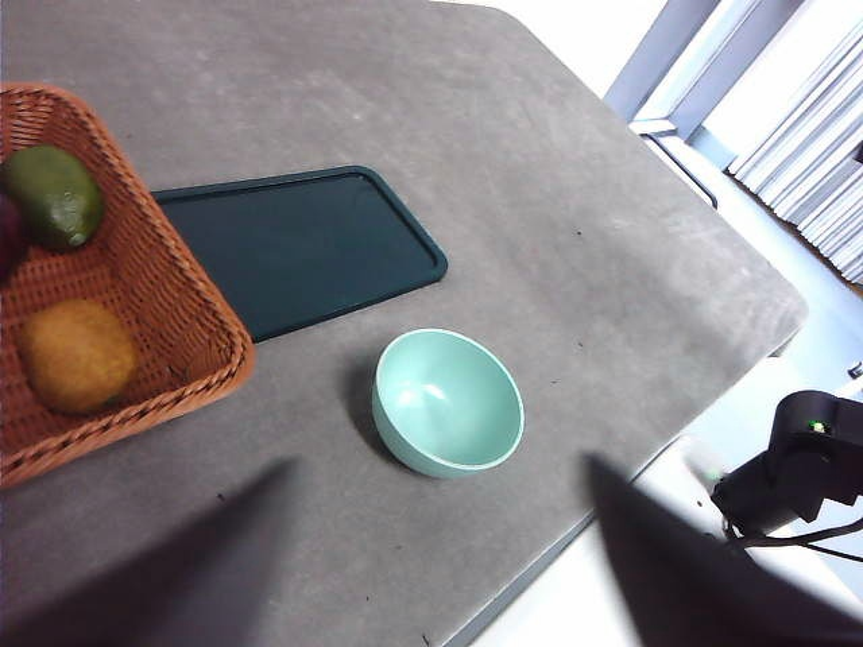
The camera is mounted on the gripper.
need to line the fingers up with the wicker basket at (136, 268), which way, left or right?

left

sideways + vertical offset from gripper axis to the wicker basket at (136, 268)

left: 214 millimetres, then down: 43 millimetres

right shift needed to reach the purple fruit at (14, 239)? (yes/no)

no

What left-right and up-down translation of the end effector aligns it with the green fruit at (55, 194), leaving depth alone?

left: 255 millimetres, then up: 9 millimetres

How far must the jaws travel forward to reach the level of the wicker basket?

312 millimetres

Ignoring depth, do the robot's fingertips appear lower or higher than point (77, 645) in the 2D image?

higher

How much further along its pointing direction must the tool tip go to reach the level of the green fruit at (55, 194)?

304 millimetres

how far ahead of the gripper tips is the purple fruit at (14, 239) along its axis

270 millimetres

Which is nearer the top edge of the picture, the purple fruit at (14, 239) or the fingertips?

the purple fruit at (14, 239)

